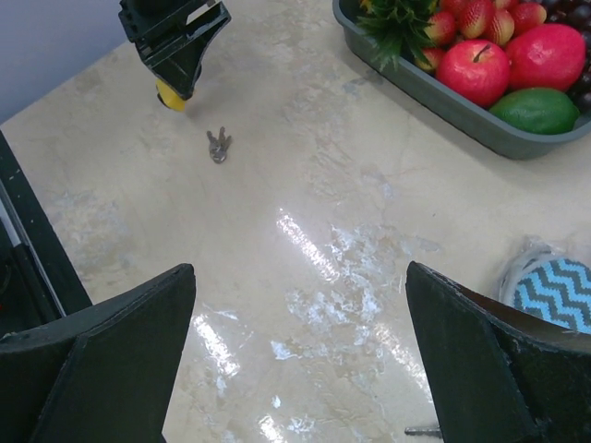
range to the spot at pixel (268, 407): 350 mm
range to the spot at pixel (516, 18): 410 mm
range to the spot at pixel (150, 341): 106 mm
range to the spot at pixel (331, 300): 381 mm
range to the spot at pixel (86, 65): 592 mm
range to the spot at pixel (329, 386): 349 mm
